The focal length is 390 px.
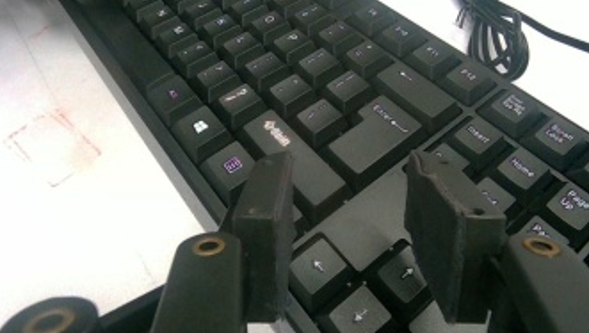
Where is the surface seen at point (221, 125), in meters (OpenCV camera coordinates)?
(-0.028, -0.016, 0.153)

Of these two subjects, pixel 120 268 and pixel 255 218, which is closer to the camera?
pixel 255 218

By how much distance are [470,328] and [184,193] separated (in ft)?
0.367

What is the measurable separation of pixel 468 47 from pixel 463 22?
0.064 ft

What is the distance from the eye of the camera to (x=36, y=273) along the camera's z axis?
14.4 centimetres

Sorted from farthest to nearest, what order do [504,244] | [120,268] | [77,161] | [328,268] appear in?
[77,161] → [120,268] → [328,268] → [504,244]

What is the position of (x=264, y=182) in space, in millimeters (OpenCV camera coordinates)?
(-6, 3, 85)

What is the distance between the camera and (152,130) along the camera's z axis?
0.163 metres

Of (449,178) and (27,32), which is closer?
(449,178)

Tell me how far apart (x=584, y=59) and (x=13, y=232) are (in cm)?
27.2

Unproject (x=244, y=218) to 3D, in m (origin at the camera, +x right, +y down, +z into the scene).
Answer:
(-0.009, 0.010, 0.073)

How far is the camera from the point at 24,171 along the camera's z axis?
0.564 feet

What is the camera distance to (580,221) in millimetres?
116

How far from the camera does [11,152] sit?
0.586ft

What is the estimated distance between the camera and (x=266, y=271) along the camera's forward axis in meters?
0.074

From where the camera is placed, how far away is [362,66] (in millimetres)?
162

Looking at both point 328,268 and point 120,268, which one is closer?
point 328,268

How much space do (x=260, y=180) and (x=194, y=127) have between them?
77mm

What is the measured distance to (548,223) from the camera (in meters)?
0.121

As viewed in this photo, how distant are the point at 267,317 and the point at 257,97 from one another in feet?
0.332

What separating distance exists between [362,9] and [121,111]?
0.126 metres

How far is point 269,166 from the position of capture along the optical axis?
0.303 ft

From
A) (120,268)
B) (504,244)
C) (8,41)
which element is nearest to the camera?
(504,244)
